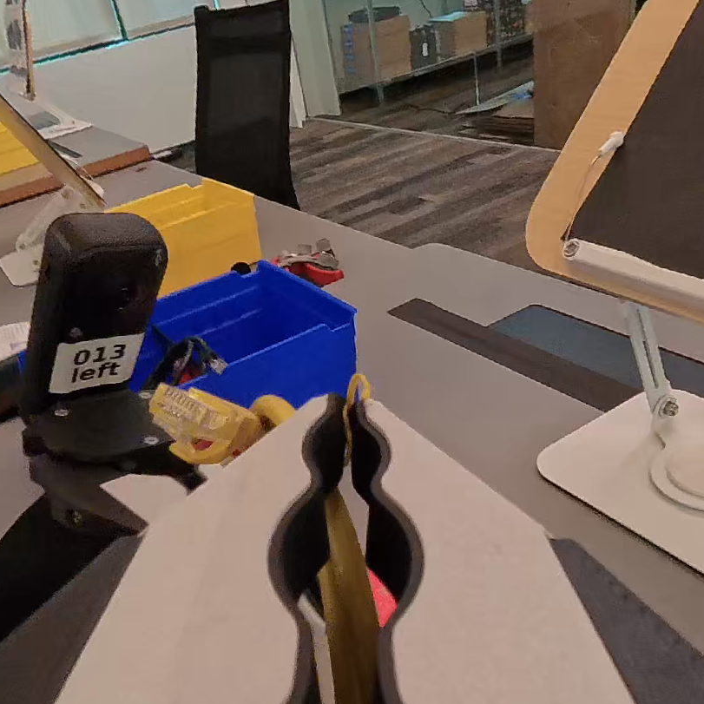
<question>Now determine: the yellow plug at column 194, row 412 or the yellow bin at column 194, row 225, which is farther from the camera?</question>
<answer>yellow bin</answer>
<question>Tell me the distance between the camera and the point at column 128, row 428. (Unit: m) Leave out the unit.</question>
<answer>0.297</answer>
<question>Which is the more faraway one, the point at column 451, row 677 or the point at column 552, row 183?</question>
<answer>point at column 552, row 183</answer>
